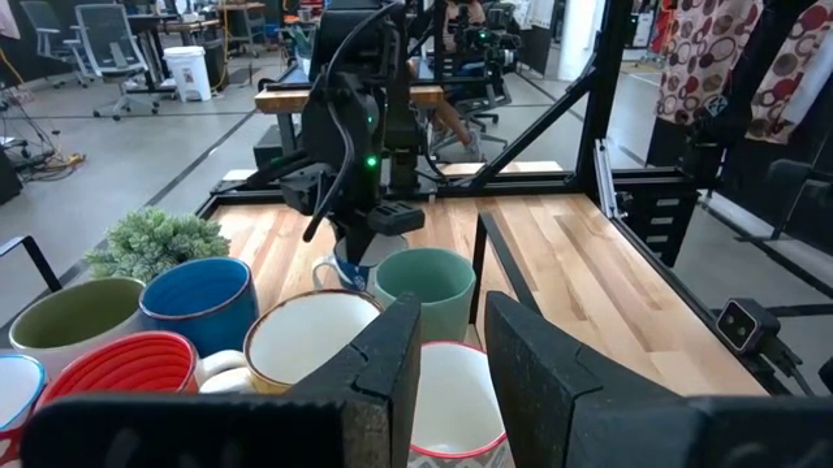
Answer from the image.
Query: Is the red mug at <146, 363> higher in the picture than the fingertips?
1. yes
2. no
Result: 2. no
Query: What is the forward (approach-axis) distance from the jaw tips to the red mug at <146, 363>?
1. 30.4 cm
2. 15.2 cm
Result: 2. 15.2 cm
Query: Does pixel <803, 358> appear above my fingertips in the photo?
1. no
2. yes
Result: 1. no
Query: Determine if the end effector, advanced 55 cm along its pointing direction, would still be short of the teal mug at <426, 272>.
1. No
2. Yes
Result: 1. No
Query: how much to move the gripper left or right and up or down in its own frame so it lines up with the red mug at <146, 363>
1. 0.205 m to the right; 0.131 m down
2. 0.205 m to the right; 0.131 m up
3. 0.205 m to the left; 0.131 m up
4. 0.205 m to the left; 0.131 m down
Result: 4. 0.205 m to the left; 0.131 m down
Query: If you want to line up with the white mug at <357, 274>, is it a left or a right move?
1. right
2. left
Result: 2. left
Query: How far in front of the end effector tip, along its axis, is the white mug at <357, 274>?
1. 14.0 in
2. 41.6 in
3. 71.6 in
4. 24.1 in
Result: 1. 14.0 in
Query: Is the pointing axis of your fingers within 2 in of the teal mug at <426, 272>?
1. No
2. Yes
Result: 1. No
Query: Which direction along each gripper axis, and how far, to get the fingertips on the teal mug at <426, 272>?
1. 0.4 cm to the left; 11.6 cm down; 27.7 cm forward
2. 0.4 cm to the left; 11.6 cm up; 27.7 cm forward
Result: 1. 0.4 cm to the left; 11.6 cm down; 27.7 cm forward
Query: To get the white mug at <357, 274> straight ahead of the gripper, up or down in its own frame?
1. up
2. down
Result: 2. down
